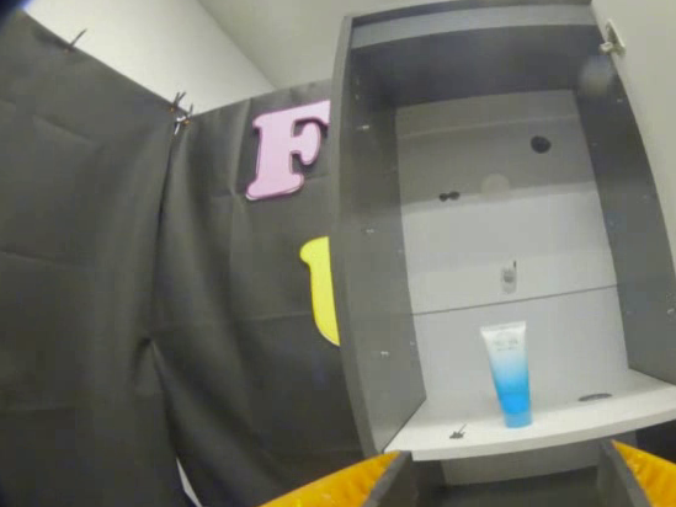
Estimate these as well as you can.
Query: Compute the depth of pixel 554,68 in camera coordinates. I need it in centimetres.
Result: 56.7cm.
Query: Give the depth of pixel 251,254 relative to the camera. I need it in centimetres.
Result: 112.6cm from the camera.
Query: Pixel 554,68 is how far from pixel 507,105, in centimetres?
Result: It comes to 16.3cm.
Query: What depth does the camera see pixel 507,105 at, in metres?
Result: Maybe 0.725m.
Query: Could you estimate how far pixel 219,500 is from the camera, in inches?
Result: Pixel 219,500 sits about 38.0in away.
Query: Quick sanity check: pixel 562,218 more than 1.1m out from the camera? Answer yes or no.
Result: no
